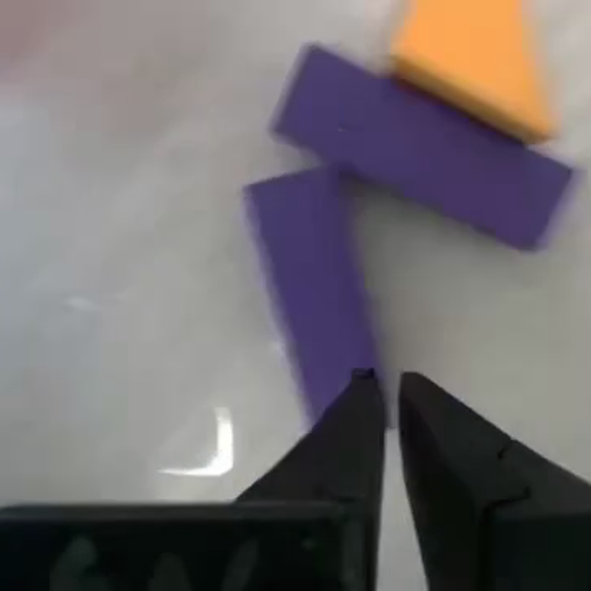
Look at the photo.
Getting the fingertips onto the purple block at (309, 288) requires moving 2 cm left, 1 cm up and 4 cm forward.
